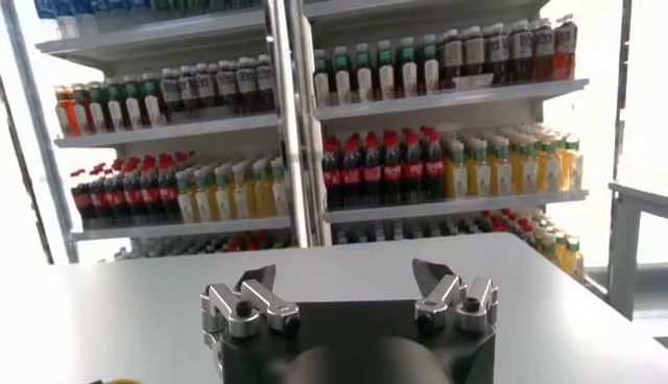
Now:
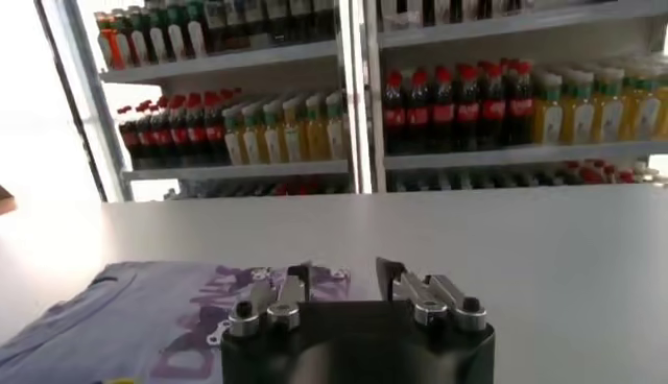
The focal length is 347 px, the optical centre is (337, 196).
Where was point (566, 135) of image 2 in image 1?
[472, 190]
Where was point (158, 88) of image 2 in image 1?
[113, 151]
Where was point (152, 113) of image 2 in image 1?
[106, 175]
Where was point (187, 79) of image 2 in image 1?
[142, 145]
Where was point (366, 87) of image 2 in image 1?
[307, 152]
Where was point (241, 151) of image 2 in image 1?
[193, 210]
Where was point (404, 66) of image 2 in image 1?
[339, 134]
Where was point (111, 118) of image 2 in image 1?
[61, 180]
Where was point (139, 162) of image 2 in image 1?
[89, 222]
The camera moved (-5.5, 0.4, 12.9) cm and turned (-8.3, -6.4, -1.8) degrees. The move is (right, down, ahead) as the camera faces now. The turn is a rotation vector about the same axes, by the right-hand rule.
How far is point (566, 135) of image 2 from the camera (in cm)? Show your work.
Match in image 1: (472, 190)
Lens distortion: small
With the camera's turn undone = (472, 190) rotated by (8.3, 6.4, 1.8) degrees = (522, 143)
Disparity in x = 522 - 566 = -44 px
Pixels from centre = 522 - 337 = 185 px
Depth = (focal length * move right - pixels from centre * move ahead) / disparity = (347 * (-5.5) - 185 * 12.9) / (-44) = (-1908.5 - 2386.5) / (-44) = -4295 / (-44) = 97.6 cm
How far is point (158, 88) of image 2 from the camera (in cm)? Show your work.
Match in image 1: (113, 151)
Lens distortion: small
With the camera's turn undone = (113, 151) rotated by (8.3, 6.4, 1.8) degrees = (161, 97)
Disparity in y = 97 - 88 = 9 px, too small to triangulate
Depth: about 156.8 cm
